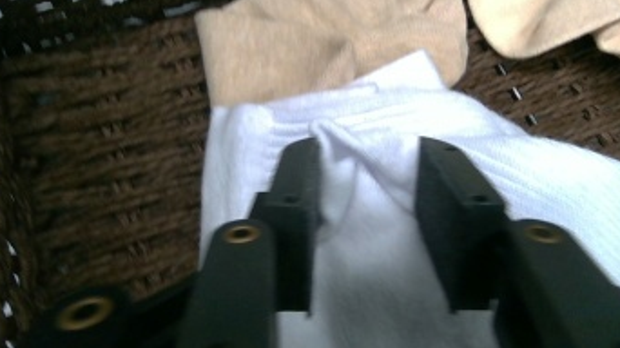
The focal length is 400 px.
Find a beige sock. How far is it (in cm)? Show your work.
Location: (329, 20)
Edge pixels: (202, 41), (465, 17)
Size in pixels = sqrt((465 - 202)^2 + (41 - 17)^2) = 264 px
Actual size: about 10.4 cm
Distance = focal length * actual size / size in pixels = 400 * 10.4 / 264 = 15.8 cm
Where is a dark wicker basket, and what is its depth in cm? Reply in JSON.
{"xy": [75, 96], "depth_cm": 14.8}
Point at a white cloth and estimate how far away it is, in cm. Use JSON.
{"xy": [379, 323], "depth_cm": 9.2}
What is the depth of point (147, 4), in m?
0.158
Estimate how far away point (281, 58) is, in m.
0.141
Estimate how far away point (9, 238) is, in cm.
11.9
